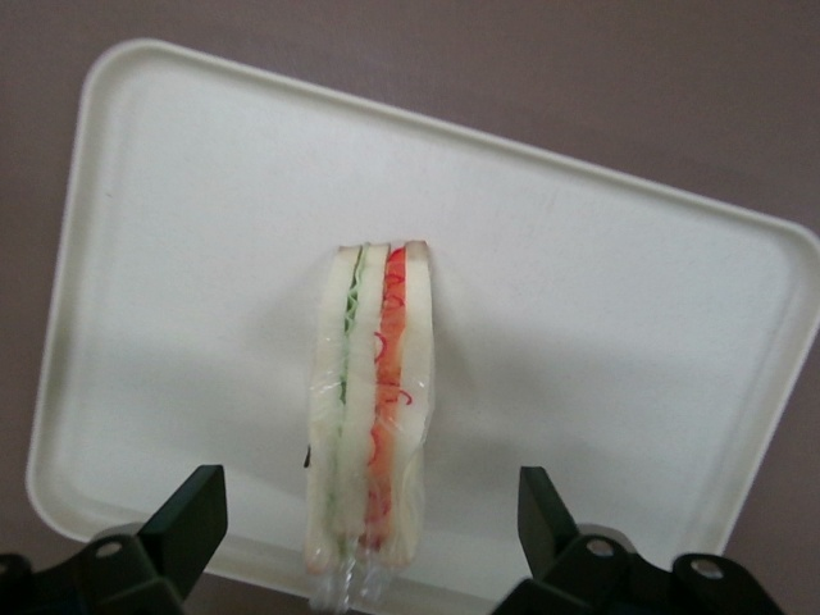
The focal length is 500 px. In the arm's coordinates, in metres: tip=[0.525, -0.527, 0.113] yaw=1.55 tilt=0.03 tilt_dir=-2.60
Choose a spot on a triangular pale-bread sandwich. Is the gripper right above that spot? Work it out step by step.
Triangular pale-bread sandwich: at (368, 410)
Going straight down, the gripper lands at: (383, 437)
Offset right in the picture ≈ -0.006 m
Offset up in the picture ≈ 0.010 m
Picture right, in the arm's axes = (cos(yaw), sin(yaw)) = (cos(1.55), sin(1.55)) = (0.021, 1.000)
Picture up, in the arm's axes = (-sin(yaw), cos(yaw)) = (-1.000, 0.021)
Move = offset right · picture right + offset up · picture up = -0.006 · (0.021, 1.000) + 0.010 · (-1.000, 0.021) = (-0.010, -0.006) m
Target = tip + move = (0.525, -0.527) + (-0.010, -0.006) = (0.515, -0.533) m
Distance to move = √((-0.010)² + (-0.006)²) = 0.012 m
Lined up (within 0.02 m)? 0.012 < 0.02, so yes
